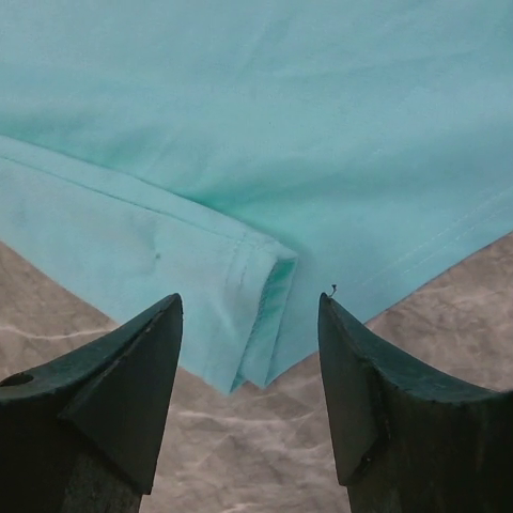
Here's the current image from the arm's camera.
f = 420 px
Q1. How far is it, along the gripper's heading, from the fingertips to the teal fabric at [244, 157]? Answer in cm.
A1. Something like 6.5 centimeters.

